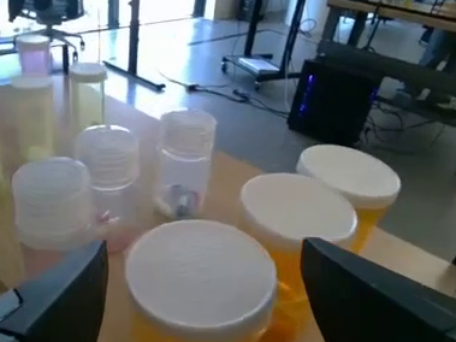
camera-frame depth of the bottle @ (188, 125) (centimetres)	21
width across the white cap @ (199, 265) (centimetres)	4
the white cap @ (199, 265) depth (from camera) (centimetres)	11
